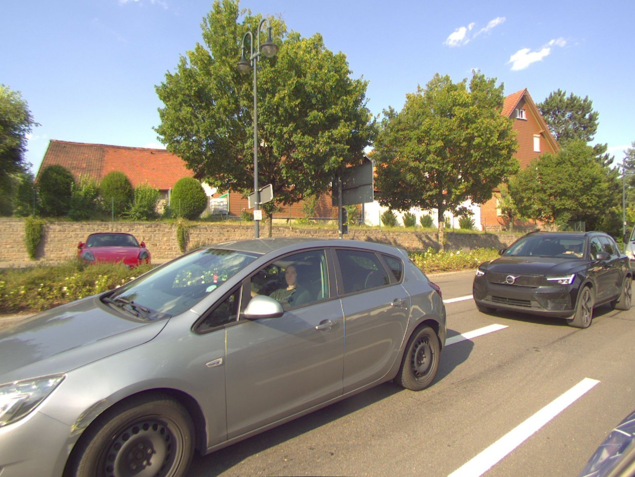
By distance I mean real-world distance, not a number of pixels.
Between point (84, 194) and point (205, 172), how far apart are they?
1025 centimetres

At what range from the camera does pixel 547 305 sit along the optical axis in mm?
6579

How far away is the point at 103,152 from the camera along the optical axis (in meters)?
39.5

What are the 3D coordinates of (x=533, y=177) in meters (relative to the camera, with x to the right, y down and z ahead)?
(13.34, -3.61, 24.55)

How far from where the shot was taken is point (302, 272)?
133 inches

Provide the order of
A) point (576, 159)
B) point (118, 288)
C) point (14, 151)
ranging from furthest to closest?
point (576, 159) → point (14, 151) → point (118, 288)

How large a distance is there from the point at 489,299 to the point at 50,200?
20.8 metres

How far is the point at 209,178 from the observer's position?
1349 cm

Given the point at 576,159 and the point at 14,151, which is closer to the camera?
the point at 14,151

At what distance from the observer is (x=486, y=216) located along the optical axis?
34699mm

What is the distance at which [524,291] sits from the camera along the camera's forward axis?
267 inches

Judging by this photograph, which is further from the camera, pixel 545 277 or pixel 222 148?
pixel 222 148

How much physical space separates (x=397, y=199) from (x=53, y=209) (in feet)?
57.1

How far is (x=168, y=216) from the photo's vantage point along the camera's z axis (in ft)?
74.1

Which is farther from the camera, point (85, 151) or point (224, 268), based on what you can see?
point (85, 151)

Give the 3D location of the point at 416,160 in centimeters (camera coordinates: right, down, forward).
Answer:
(475, -363, 1908)

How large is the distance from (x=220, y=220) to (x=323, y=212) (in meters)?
7.92

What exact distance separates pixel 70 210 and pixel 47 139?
25213 mm

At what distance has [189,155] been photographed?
42.4 ft

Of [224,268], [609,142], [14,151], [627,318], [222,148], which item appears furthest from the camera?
[609,142]

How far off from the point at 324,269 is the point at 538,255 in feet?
18.6

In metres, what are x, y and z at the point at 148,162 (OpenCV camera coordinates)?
(-17.44, -7.52, 40.21)

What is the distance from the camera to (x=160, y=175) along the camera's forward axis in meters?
38.4
